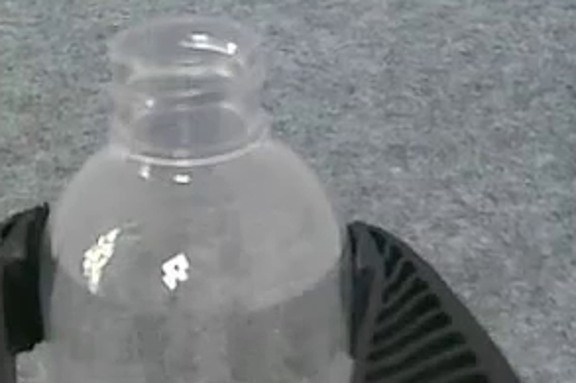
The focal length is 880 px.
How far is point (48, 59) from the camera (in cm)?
35.4
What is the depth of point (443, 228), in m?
0.289
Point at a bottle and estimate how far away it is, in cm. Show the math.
Location: (197, 268)
Opposite edges: (44, 274), (346, 274)
Size in pixels = 346 - 44 = 302 px
Actual size: about 4.1 cm
Distance = focal length * actual size / size in pixels = 880 * 4.1 / 302 = 11.9 cm
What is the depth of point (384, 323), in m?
0.106
